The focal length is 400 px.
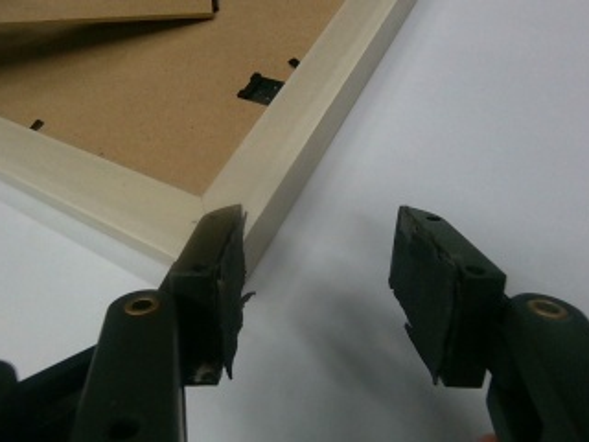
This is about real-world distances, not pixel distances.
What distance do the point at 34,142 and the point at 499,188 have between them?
0.617 feet

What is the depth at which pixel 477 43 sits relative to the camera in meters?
0.18

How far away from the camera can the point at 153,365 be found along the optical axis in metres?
0.06

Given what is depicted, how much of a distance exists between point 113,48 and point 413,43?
15.8 cm

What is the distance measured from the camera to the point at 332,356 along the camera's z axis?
0.12 meters

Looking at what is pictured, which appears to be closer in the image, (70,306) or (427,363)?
(427,363)

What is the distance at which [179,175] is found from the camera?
16.1 cm

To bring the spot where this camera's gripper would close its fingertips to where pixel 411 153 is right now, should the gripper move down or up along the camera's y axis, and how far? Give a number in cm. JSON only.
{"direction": "up", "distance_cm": 3.5}

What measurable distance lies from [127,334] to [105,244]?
0.10 m

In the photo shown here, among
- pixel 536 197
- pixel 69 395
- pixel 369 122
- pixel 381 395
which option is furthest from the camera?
pixel 369 122

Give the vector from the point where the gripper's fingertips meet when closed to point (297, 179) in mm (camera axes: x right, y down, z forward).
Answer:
(-3, -23, 28)

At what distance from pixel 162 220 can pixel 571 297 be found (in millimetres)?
127

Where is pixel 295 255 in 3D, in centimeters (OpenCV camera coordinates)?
(0.0, 1.2, 14.1)

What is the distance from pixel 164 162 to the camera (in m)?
0.17

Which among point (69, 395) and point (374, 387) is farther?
point (374, 387)

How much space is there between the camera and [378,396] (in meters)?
0.12

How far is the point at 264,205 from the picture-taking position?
0.394 feet

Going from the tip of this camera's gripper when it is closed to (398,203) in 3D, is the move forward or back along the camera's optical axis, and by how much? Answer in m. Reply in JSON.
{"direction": "forward", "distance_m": 0.034}

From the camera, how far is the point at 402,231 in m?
0.10

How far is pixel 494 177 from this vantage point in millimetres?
147

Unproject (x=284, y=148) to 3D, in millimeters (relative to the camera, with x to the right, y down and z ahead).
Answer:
(-4, -25, 139)

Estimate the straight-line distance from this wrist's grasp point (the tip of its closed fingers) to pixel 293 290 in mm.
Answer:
27

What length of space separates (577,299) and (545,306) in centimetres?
6.7

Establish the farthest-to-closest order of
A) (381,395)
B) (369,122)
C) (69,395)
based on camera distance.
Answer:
1. (369,122)
2. (381,395)
3. (69,395)

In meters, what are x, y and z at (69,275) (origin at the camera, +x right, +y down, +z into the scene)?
(-0.087, 0.021, 0.150)

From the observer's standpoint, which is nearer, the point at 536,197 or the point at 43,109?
the point at 536,197

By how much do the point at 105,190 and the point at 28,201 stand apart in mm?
55
